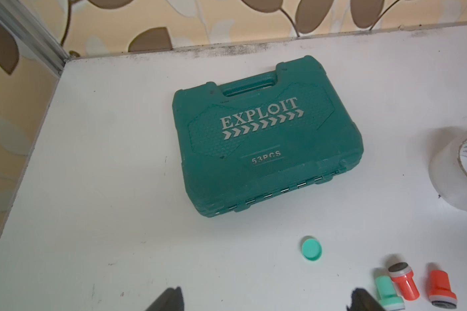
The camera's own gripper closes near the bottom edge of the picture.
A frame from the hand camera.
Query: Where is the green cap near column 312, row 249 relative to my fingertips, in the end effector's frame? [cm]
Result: right 6.1cm, then down 12.7cm, then forward 15.8cm
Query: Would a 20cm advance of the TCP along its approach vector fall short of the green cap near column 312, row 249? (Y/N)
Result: N
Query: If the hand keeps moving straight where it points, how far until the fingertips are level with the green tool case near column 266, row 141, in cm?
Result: about 22.6cm
